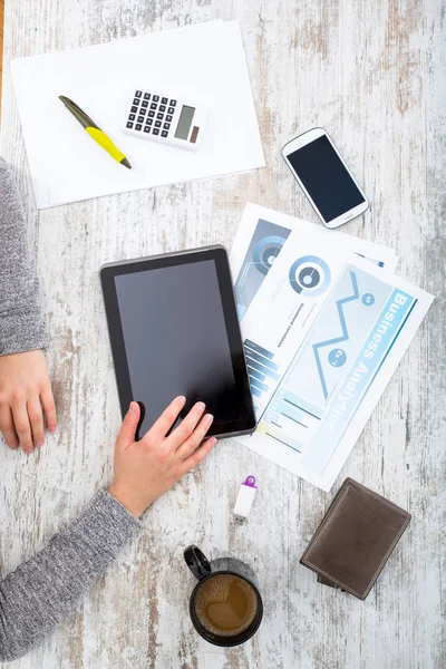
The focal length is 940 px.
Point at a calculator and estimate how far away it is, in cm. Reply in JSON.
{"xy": [164, 118], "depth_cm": 122.0}
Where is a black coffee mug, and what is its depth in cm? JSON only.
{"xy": [211, 573], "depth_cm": 115.4}
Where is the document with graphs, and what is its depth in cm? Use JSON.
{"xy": [321, 348], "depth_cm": 122.3}
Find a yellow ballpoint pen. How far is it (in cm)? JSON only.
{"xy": [95, 132], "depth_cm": 120.6}
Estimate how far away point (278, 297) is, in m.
1.229
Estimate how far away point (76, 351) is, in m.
1.229
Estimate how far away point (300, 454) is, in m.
1.217
